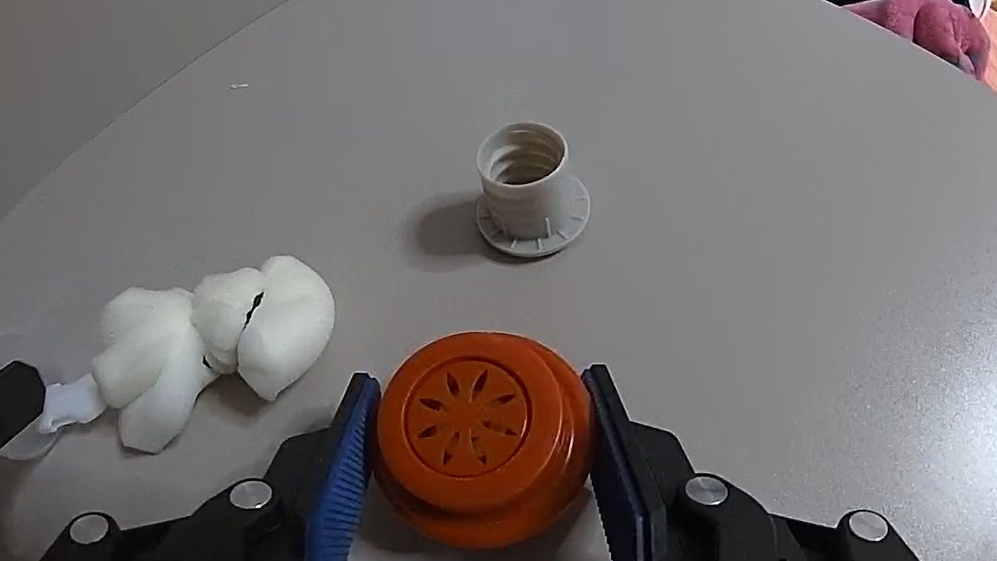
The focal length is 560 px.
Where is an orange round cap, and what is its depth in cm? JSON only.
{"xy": [486, 416], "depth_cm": 9.6}
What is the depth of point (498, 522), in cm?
8.9
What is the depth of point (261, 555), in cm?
6.5
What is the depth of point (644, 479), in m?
0.08
